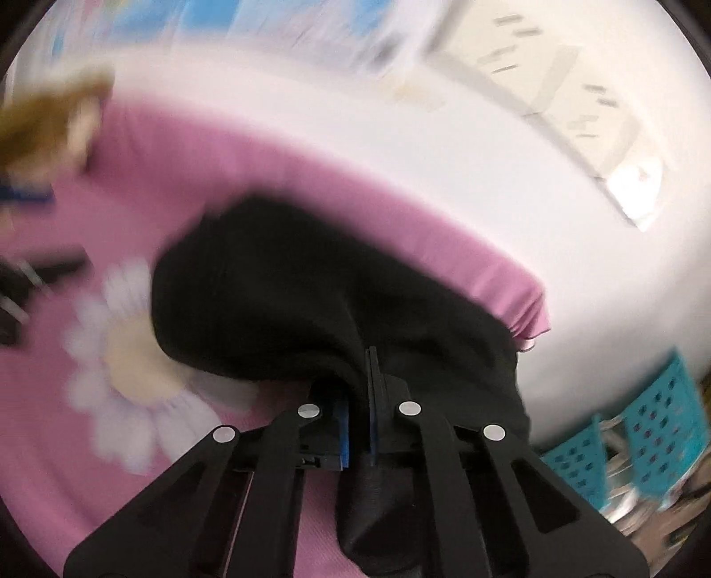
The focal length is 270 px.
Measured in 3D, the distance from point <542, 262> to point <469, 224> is 0.085 meters.
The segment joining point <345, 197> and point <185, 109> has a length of 0.214 meters.
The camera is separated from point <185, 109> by 0.208 meters.
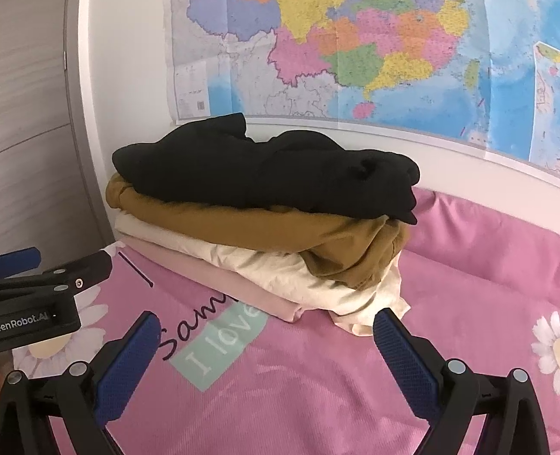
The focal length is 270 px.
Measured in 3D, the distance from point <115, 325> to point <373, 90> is 0.491 meters.
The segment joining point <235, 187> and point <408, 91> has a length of 0.309 meters.
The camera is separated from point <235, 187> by 0.258 meters.
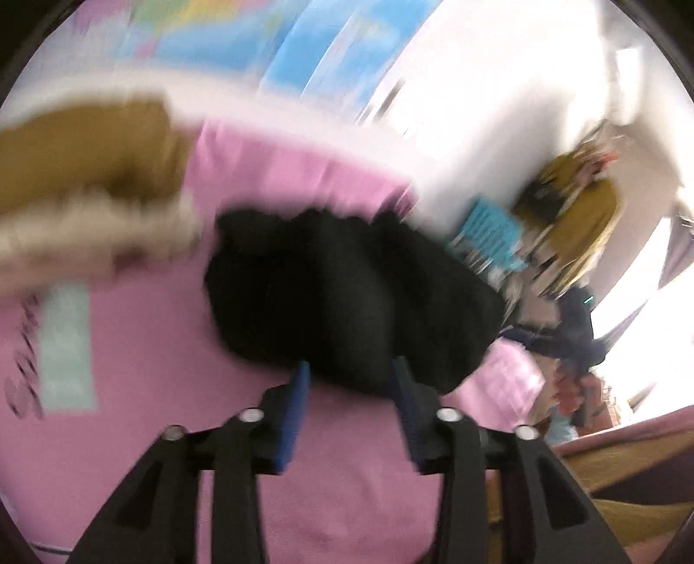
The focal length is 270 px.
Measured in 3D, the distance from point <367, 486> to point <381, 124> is 0.597 meters.
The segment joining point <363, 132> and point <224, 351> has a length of 0.493 meters.
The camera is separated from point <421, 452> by 0.063 meters.
